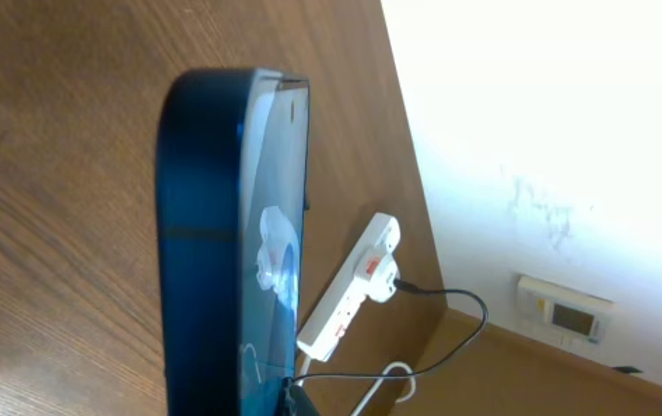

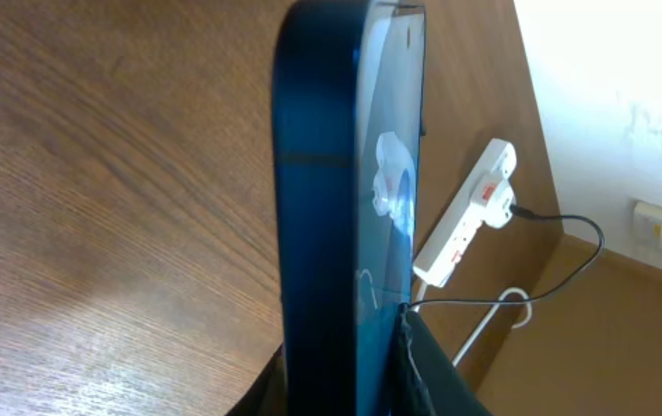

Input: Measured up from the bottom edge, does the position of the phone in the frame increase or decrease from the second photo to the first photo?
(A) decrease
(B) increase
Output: (A)
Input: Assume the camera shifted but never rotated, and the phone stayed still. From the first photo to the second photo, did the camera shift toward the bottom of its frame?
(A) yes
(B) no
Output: (A)
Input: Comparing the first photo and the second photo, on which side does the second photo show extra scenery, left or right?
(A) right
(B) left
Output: (B)
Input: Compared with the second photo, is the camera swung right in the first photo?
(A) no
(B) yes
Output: (B)
